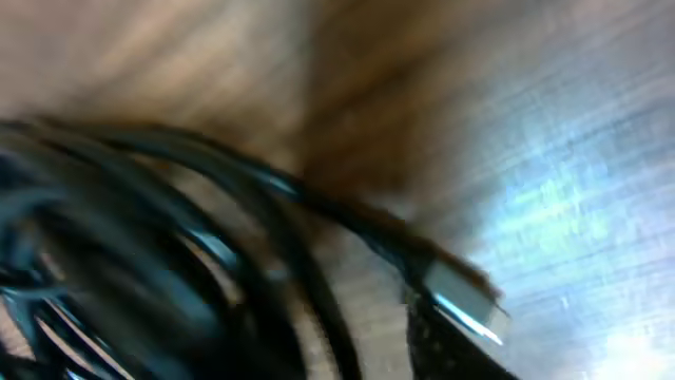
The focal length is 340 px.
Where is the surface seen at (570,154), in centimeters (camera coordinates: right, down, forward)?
(4.9, -0.8, 7.2)

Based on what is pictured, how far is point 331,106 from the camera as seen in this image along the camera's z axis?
7.5 cm

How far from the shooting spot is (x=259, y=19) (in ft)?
0.225

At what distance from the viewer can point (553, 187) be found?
7.6 centimetres

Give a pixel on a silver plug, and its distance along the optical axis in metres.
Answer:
(464,301), 0.093 metres

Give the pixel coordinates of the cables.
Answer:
(158, 243)

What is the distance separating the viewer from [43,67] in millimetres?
82

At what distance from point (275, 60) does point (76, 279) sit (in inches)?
3.40

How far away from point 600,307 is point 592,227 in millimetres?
28

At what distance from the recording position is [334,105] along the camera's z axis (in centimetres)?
7.5

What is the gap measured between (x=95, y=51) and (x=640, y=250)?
5.34 inches

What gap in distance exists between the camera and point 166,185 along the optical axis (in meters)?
0.091

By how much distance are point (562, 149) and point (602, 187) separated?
0.014m

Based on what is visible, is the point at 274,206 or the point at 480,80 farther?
the point at 274,206

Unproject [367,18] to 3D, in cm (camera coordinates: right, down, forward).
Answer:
(0.6, -3.3, 6.5)

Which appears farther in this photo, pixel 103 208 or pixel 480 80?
pixel 103 208

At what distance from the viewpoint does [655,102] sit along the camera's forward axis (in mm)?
64

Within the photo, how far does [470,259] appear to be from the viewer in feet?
0.295

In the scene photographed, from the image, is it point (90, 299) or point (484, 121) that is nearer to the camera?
point (484, 121)
